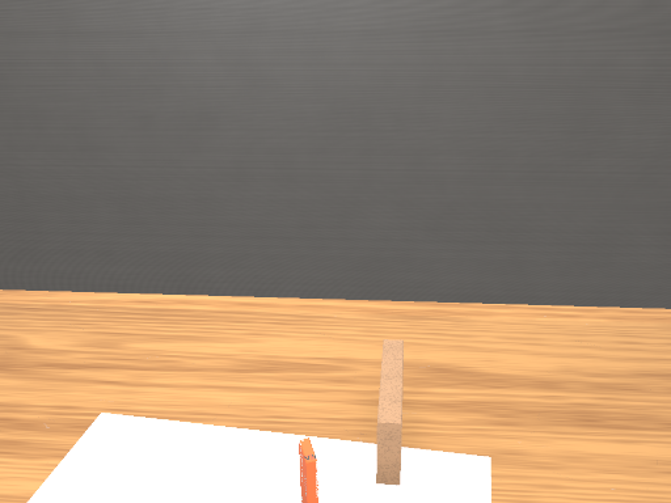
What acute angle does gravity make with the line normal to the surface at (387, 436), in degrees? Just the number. 90
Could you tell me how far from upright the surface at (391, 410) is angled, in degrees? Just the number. 90
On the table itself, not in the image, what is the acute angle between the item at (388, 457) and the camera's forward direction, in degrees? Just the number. 6
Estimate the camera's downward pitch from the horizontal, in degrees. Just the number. 23
